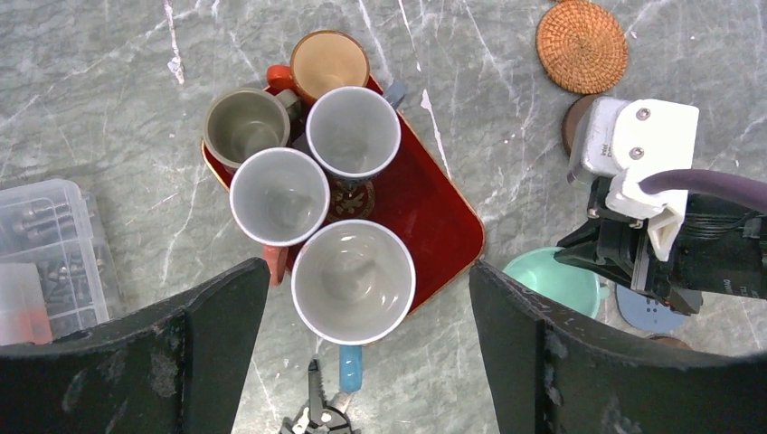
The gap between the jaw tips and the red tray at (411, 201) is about 23.2cm.
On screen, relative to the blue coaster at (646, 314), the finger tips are higher.
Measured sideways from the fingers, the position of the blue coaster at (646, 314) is 27.9cm right.
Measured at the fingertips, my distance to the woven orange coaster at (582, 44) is 40.9cm.
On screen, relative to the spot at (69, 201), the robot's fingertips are lower.
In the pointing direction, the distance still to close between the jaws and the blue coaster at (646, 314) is 9.9cm.
